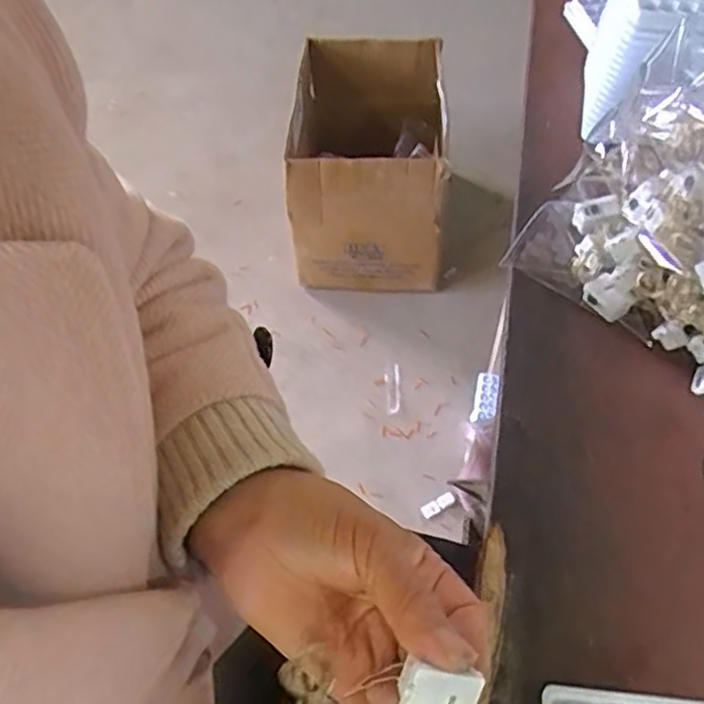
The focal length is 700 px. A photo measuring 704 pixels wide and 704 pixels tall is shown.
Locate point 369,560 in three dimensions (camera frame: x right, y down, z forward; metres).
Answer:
(0.007, 0.080, 0.268)

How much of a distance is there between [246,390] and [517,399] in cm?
15.4

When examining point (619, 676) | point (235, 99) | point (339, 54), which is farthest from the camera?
point (235, 99)

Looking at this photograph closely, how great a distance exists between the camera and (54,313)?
0.253 meters

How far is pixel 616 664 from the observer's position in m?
0.316

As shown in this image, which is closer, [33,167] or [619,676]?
[33,167]

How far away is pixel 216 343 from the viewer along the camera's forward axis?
36.6 centimetres

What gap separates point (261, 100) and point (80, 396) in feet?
5.132

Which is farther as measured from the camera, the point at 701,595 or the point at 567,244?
the point at 567,244

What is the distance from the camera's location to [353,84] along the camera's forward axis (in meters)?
1.403

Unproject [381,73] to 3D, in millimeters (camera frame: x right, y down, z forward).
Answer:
(57, -548, 1371)

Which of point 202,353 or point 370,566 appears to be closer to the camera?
point 370,566

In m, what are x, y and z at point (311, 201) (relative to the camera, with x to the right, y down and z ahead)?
(-0.070, -0.262, 1.212)

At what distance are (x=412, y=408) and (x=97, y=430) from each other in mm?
972

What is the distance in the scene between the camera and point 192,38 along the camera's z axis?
1876mm

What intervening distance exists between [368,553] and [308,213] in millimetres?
1019

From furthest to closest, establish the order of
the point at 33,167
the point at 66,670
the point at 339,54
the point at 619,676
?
the point at 339,54 > the point at 619,676 > the point at 33,167 > the point at 66,670

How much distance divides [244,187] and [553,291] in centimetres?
126.4

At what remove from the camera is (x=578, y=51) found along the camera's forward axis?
593 millimetres

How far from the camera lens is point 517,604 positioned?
333 mm

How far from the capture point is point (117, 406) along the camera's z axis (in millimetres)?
275

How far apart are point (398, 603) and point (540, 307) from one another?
232mm

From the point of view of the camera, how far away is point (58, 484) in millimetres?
245
